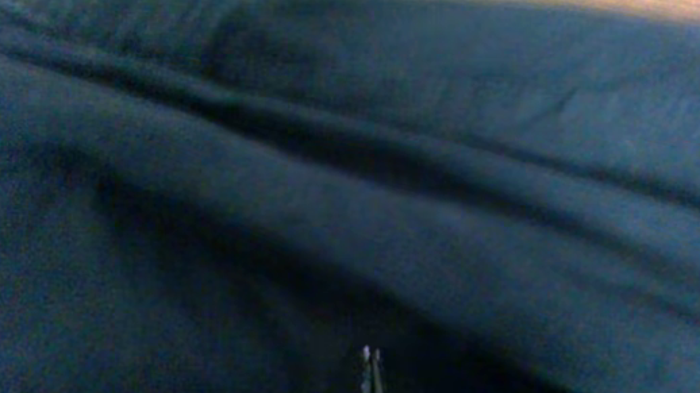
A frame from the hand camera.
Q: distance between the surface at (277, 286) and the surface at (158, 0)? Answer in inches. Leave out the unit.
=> 5.4
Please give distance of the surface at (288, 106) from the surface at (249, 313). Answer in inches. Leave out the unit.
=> 3.0
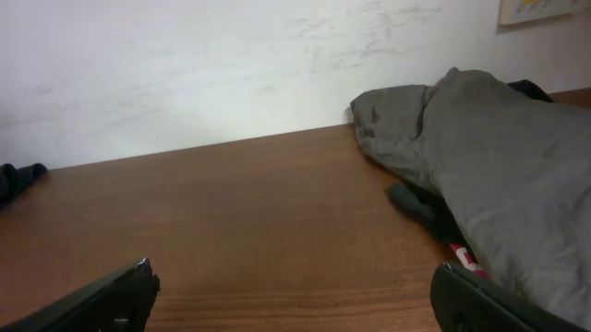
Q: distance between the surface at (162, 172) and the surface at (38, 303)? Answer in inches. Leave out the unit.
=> 11.0
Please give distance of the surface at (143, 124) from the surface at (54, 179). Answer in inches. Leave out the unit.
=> 9.1
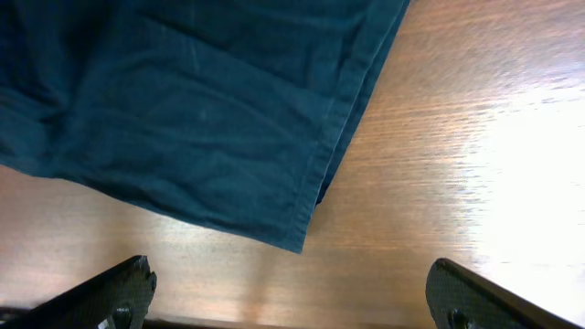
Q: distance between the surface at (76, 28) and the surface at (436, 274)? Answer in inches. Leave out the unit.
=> 9.5
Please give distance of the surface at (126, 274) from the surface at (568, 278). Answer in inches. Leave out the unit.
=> 10.6
